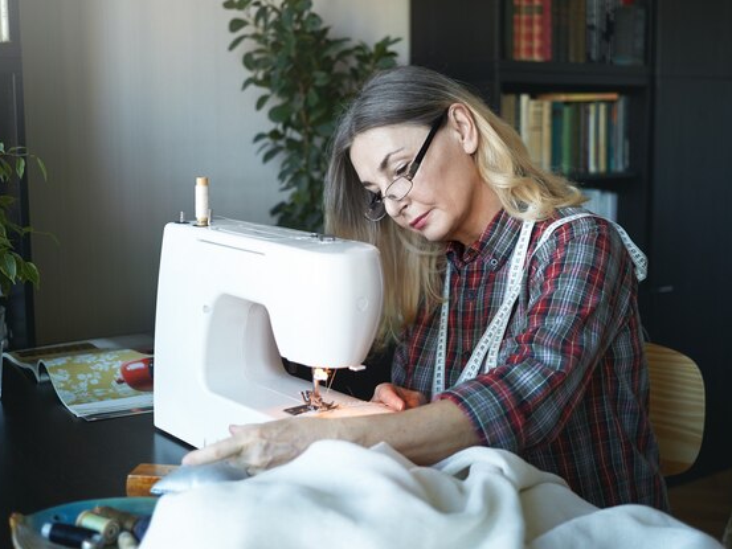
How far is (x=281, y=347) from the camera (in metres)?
1.46

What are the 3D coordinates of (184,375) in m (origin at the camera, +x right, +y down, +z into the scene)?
(-0.29, 0.16, 1.60)

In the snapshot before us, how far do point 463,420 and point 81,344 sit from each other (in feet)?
3.70

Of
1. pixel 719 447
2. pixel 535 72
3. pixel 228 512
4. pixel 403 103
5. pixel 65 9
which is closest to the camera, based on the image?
pixel 228 512

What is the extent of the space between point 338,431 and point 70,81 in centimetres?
165

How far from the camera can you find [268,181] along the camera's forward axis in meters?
2.97

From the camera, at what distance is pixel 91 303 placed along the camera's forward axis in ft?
8.91

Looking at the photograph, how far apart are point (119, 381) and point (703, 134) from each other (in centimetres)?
233

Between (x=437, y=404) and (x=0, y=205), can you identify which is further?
(x=0, y=205)

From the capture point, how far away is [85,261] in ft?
8.79

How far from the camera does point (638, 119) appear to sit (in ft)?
11.1

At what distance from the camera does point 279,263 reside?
1.42 metres

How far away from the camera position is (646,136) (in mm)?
3369

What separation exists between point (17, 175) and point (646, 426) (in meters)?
1.28

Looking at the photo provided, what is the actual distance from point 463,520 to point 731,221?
117 inches

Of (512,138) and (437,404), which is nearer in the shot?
(437,404)

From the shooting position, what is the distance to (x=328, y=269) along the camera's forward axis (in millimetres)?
1348

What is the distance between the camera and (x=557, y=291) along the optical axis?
1507 millimetres

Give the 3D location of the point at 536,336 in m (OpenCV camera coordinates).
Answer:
(0.24, 0.09, 1.44)

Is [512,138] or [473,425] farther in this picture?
[512,138]

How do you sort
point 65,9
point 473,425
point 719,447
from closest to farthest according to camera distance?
point 473,425
point 65,9
point 719,447

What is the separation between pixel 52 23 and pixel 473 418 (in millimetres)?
1702

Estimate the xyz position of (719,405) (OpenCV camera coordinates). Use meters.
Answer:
(1.28, 0.47, 3.69)
